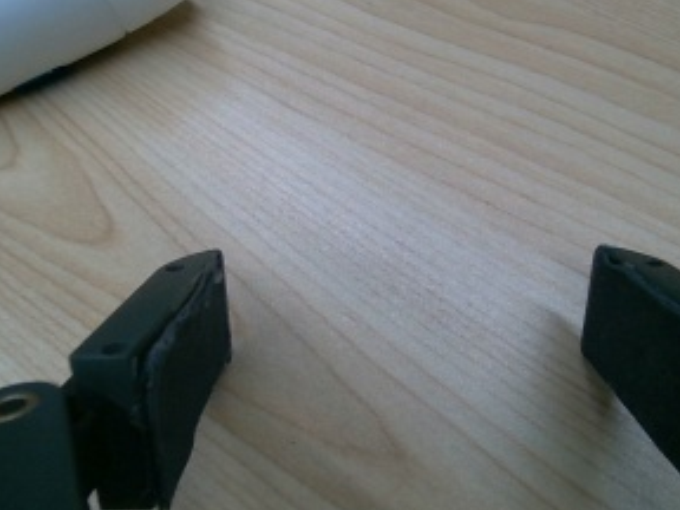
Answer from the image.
Camera-to-point (x=315, y=112) range? Roughly is fine.
14 cm
Can you tell how far point (x=270, y=60) is from the camera? Roughly is fine.
15 cm
Depth difference? point (x=645, y=164) vs. point (x=187, y=407). Roughly is fine.
5 cm
What's the range from the camera to point (x=400, y=29)? Roughly is fine.
15 cm
